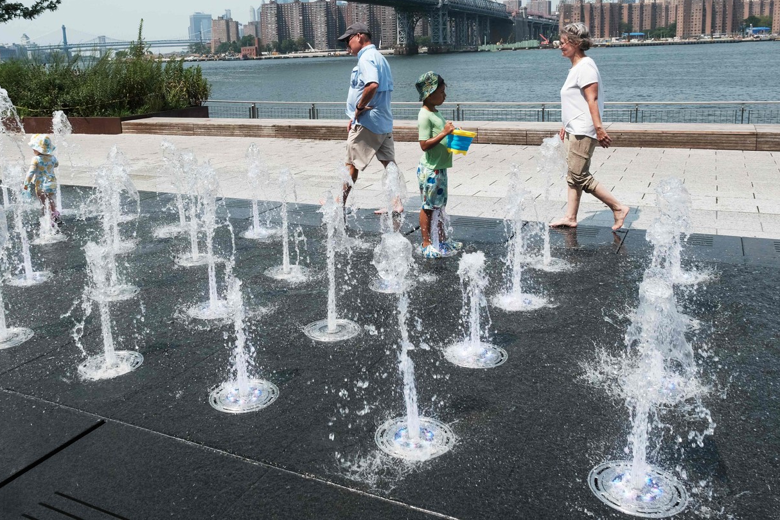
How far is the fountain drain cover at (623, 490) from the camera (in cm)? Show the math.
Edge pixels: (587, 477), (688, 499)
Real span ≈ 35.6 cm
Span in pixels = √((688 − 587)² + (499 − 477)²) = 103 px
Focal length ≈ 700 px
Distance = focal length × real span ÷ span in pixels = 700 × 35.6 ÷ 103 = 241.9 cm
